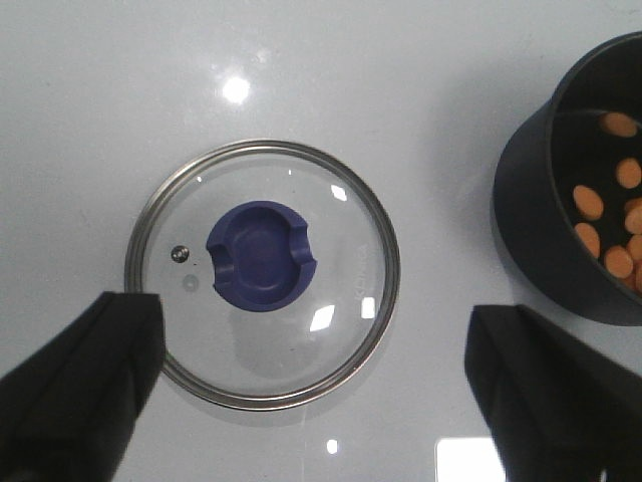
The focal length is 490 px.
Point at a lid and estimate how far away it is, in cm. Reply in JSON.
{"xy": [264, 245], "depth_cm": 27.8}
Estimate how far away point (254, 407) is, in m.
0.301
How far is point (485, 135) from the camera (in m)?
0.358
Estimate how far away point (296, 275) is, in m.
0.270
